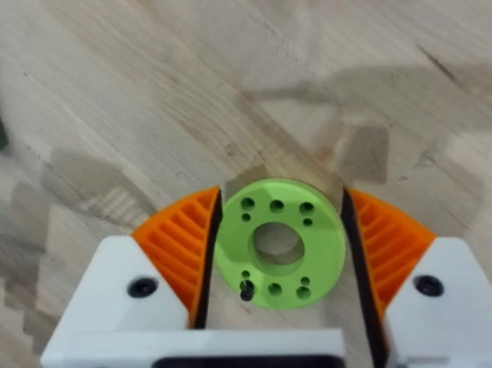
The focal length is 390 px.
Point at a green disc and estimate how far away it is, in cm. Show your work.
Location: (283, 285)
Endpoints: (280, 179), (280, 308)
Span in the image = 308 − 179 = 129 px
Physical span ≈ 8.8 cm
Depth = focal length × physical span / span in the image = 390 × 8.8 / 129 = 26.6 cm
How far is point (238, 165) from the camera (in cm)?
26.6
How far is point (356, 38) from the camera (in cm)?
23.6
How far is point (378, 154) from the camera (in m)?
0.248
